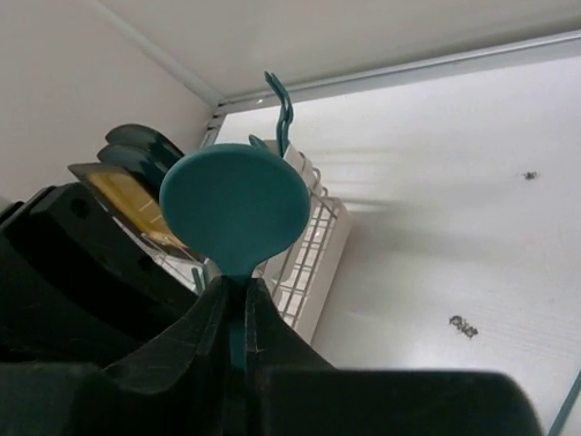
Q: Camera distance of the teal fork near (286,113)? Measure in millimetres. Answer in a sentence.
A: Measured from the camera, the teal fork near (286,113) is 428 mm away.
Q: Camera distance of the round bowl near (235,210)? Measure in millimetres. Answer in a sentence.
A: Measured from the camera, the round bowl near (235,210) is 129 mm away.
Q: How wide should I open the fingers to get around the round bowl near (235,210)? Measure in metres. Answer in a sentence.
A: The real-world width of the round bowl near (235,210) is close to 0.04 m.
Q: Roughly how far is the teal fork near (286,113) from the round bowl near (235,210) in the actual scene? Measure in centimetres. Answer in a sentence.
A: The Euclidean distance from the teal fork near (286,113) to the round bowl near (235,210) measures 32 cm.
